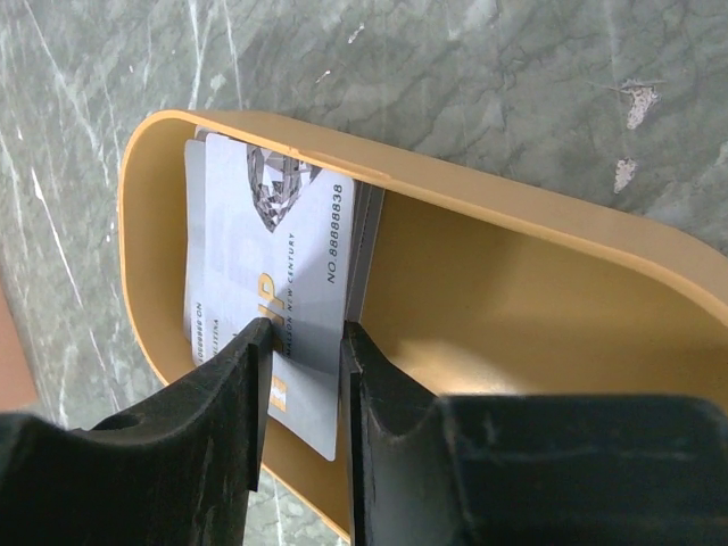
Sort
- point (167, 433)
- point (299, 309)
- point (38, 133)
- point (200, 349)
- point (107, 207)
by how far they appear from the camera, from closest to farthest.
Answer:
point (167, 433)
point (299, 309)
point (200, 349)
point (107, 207)
point (38, 133)

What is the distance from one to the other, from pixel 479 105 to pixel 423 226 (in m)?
0.036

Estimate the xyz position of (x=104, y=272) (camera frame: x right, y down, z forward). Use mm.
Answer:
(-154, 0, 281)

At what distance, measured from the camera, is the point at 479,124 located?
0.132 metres

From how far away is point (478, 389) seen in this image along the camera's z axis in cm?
14.7

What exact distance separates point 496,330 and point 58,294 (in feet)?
1.043

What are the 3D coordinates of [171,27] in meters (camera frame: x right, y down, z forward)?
(-0.079, -0.100, 0.195)

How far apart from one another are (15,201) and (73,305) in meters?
0.096

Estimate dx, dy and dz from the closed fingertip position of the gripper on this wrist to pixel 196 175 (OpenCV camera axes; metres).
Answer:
(-0.037, -0.049, 0.007)

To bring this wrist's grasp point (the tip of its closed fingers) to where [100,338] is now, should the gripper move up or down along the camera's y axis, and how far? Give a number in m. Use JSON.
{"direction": "down", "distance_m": 0.024}

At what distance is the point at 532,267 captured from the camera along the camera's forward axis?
129 mm

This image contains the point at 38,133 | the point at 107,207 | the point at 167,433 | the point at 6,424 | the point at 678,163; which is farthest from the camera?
the point at 38,133

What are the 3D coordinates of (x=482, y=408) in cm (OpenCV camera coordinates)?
(0.8, 0.9, 3.5)

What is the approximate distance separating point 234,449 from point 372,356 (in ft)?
0.118

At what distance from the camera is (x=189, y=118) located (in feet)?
0.439

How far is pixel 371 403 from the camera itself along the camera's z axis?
0.084 meters

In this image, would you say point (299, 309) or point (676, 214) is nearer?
point (676, 214)

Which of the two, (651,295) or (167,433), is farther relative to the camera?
(651,295)

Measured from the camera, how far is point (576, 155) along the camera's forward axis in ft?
0.397

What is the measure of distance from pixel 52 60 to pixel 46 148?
5.7 centimetres

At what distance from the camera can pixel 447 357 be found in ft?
0.495

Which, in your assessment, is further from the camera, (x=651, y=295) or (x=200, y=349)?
(x=200, y=349)

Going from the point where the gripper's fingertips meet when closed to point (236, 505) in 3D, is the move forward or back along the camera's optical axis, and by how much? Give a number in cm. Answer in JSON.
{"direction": "back", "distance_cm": 5.7}

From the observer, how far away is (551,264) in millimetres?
126

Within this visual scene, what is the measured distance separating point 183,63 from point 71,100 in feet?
0.353

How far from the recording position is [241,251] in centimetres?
15.0

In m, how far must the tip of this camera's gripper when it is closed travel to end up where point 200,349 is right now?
0.052
